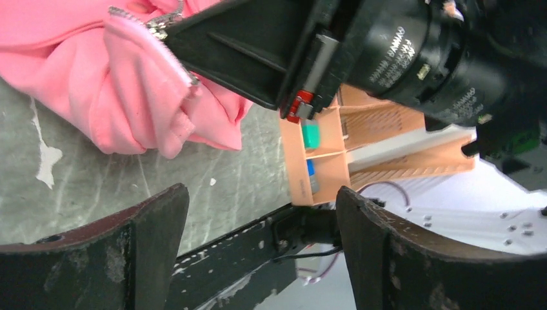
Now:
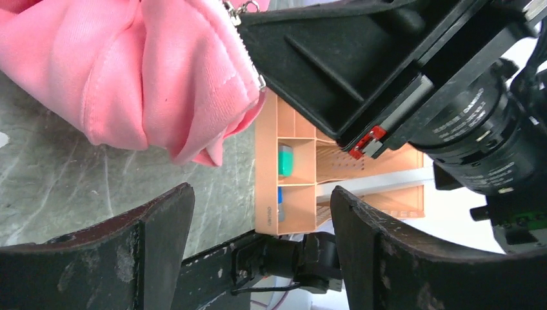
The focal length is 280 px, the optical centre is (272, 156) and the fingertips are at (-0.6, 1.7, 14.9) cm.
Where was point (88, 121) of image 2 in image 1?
[96, 138]
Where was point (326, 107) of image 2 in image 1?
[266, 82]
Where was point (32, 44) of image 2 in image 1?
[56, 85]
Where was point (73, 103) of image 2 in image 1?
[86, 126]
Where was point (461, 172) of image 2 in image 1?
[429, 110]
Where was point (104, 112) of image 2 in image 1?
[107, 129]
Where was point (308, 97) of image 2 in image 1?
[248, 77]
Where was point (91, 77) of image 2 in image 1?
[92, 106]
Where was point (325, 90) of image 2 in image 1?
[260, 68]
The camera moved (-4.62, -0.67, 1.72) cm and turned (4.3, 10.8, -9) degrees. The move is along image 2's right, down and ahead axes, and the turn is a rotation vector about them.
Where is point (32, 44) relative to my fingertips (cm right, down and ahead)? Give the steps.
In image 1: (56, 85)
Lens distortion: small
With the camera's turn undone = (56, 85) rotated by (-4.3, -10.8, 9) degrees = (-21, 54)
Shift in x = -21 − 32 = -53 px
Pixels from centre = -21 − 272 = -293 px
Depth = (focal length × move right − pixels from centre × move ahead) ÷ shift = (280 × (-4.62) − (-293) × 1.72) ÷ (-53) = (-1293.6 − (-503.96)) ÷ (-53) = -789.64 ÷ (-53) = 14.9 cm
Right of the camera ≈ -13.0 cm
Down from the camera ≈ -6.0 cm
From the fingertips = (right, down, depth) − fingertips = (-13.0, -6.0, 14.9) − (-0.6, 1.7, 14.9) = (-12.4, -7.7, 0.0) cm
Between the fingers? no
